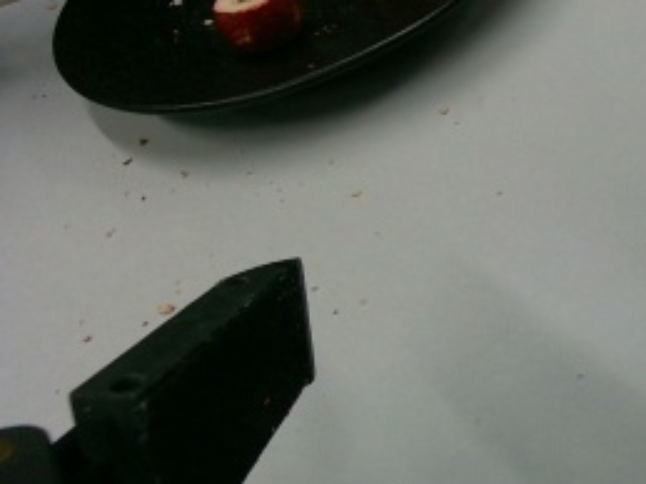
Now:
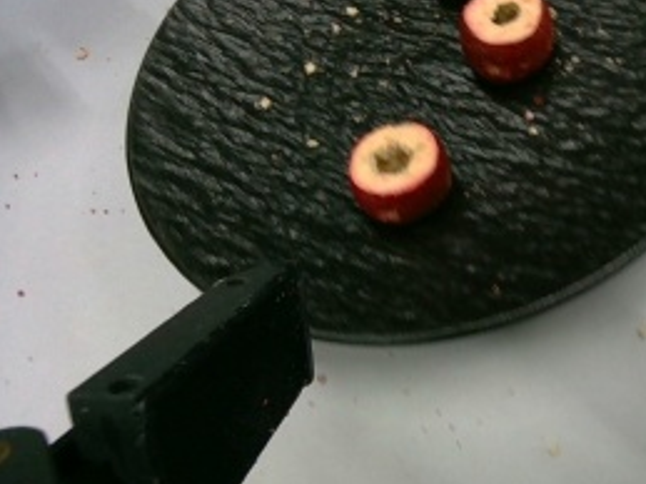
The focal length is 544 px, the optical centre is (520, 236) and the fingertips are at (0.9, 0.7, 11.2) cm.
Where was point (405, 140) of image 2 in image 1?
out of view
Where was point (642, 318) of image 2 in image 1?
[449, 97]
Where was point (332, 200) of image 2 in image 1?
[202, 37]
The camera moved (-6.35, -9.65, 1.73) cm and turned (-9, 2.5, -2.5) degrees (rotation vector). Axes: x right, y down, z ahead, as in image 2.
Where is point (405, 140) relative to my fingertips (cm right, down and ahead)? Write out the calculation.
Match in image 1: out of view, so can't triangulate
Estimated depth ≈ 15.6 cm
Right of the camera = (x − centre x) × depth ÷ focal length = (405 − 520) × 15.6 ÷ 544 = -3.3 cm
Down from the camera = (y − centre y) × depth ÷ focal length = (140 − 236) × 15.6 ÷ 544 = -2.8 cm
From the fingertips = (right, down, depth) − fingertips = (-3.3, -2.8, 15.6) − (0.9, 0.7, 11.2) = (-4.2, -3.5, 4.4) cm
Between the fingers? no
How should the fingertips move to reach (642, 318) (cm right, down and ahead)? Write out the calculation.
Match in image 1: (449, 97)
Lens distortion: small
Corrected for the turn = (449, 97) rotated by (9, -2.5, 2.5) degrees = (428, -4)
Shift in y = -4 − 318 = -322 px
Pixels from centre = -4 − 236 = -240 px
Depth = (focal length × move down − pixels from centre × move ahead) ÷ shift = (544 × (-9.65) − (-240) × 1.73) ÷ (-322) = (-5249.6 − (-415.2)) ÷ (-322) = -4834.4 ÷ (-322) = 15.0 cm
Right of the camera = (x − centre x) × depth ÷ focal length = (642 − 520) × 15.0 ÷ 544 = 3.4 cm
Down from the camera = (y − centre y) × depth ÷ focal length = (318 − 236) × 15.0 ÷ 544 = 2.3 cm
From the fingertips = (right, down, depth) − fingertips = (3.4, 2.3, 15.0) − (0.9, 0.7, 11.2) = (2.5, 1.6, 3.8) cm
Between the fingers? no
